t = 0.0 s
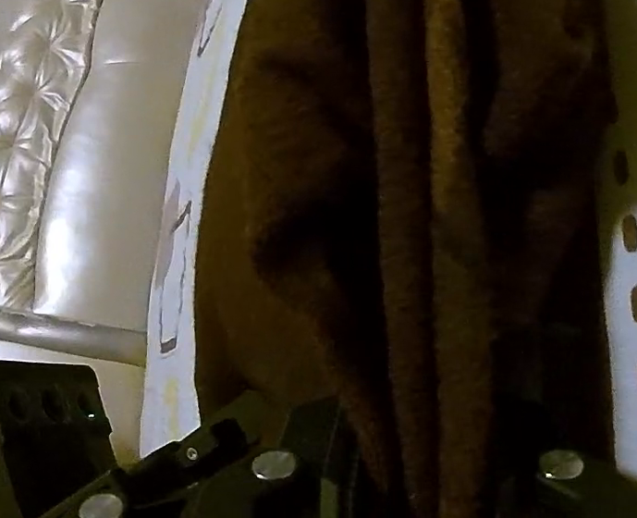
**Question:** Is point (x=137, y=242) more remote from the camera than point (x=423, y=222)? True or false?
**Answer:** true

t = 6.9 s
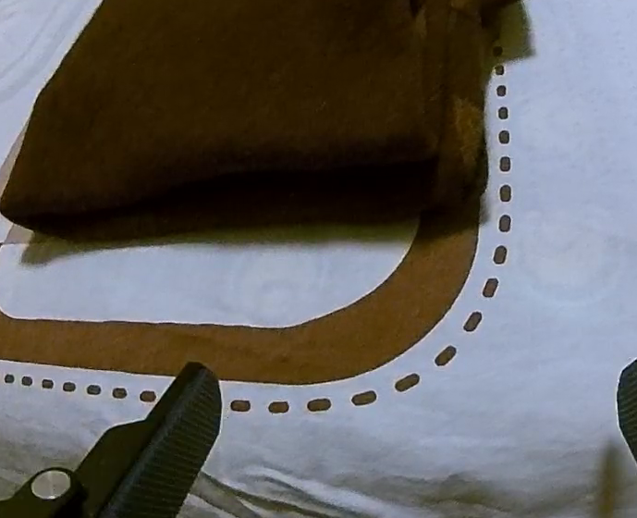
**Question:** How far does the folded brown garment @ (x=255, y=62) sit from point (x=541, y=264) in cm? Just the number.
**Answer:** 11.2

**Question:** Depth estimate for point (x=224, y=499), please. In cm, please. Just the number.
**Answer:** 15.6

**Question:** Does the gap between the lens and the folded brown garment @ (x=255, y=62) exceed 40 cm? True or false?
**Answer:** false

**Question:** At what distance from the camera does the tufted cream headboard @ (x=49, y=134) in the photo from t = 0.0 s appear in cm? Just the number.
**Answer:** 121.6

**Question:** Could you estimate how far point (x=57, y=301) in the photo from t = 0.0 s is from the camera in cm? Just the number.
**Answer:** 111.5

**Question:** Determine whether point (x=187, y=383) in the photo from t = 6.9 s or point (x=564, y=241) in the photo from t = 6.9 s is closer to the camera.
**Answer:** point (x=187, y=383) in the photo from t = 6.9 s

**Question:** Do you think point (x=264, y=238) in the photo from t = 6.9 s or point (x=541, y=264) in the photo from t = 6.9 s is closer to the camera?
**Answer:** point (x=541, y=264) in the photo from t = 6.9 s

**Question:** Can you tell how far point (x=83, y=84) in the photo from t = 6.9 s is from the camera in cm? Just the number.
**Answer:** 21.7

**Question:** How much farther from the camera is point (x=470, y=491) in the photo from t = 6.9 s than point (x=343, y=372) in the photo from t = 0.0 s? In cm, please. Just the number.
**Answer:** 3.7

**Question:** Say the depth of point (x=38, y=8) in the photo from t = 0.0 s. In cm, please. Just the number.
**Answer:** 131.6

